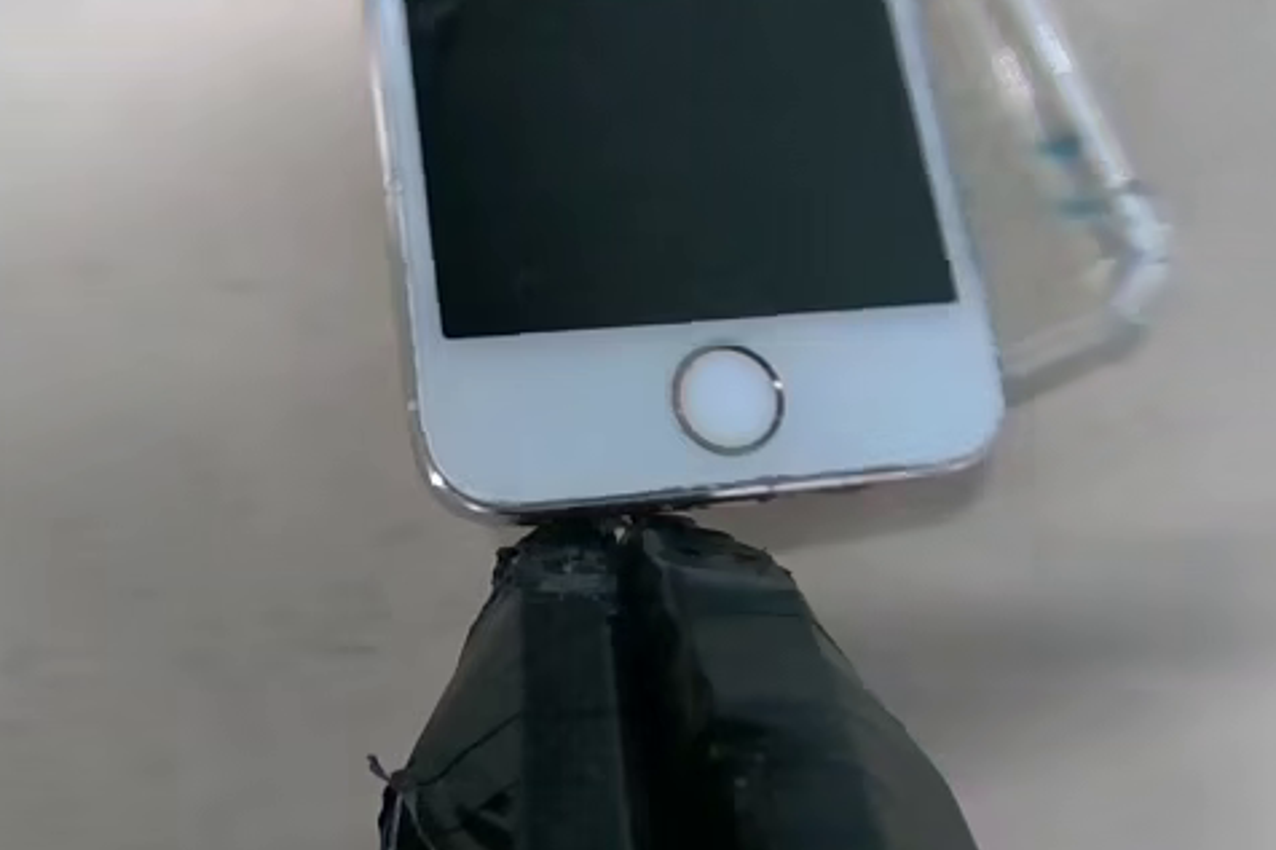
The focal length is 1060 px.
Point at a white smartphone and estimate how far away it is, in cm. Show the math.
Pixel: (684, 258)
Edges: (386, 183), (937, 120)
Span in pixels = sqrt((937 - 386)**2 + (183 - 120)**2) = 555 px
True span ~ 5.8 cm
Depth = focal length * true span / span in pixels = 1060 * 5.8 / 555 = 11.1 cm
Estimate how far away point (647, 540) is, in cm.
8.5
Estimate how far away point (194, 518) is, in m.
0.109
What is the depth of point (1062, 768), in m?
0.105
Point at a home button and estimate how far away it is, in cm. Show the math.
Pixel: (725, 392)
Edges: (674, 400), (784, 400)
Span in pixels = 784 - 674 = 110 px
True span ~ 1.1 cm
Depth = focal length * true span / span in pixels = 1060 * 1.1 / 110 = 10.6 cm
